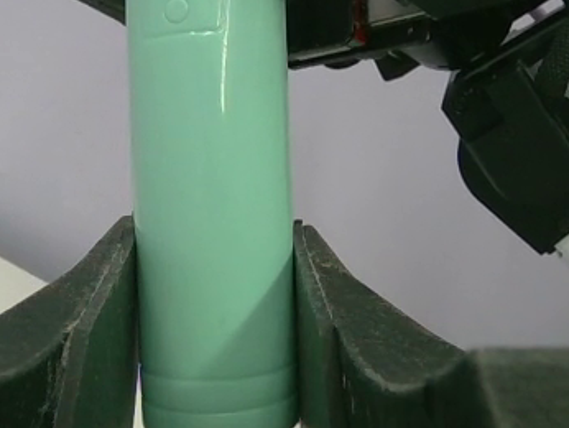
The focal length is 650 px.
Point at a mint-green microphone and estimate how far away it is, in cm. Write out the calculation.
Position in the image: (211, 84)
Opposite edges: (132, 152), (288, 149)
Apparent span = √((288 − 132)² + (152 − 149)²) = 156 px
Actual span ≈ 3.0 cm
Depth = focal length × actual span / apparent span = 650 × 3.0 / 156 = 12.5 cm
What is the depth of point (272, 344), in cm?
12.0
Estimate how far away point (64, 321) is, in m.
0.088
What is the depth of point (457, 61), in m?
0.266
